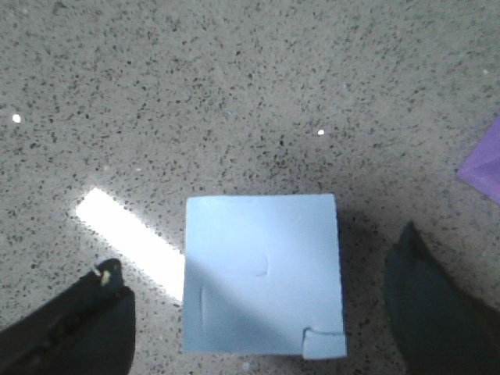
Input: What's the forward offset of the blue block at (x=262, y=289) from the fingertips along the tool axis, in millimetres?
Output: 28 millimetres
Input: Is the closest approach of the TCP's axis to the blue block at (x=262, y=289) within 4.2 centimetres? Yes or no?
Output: yes
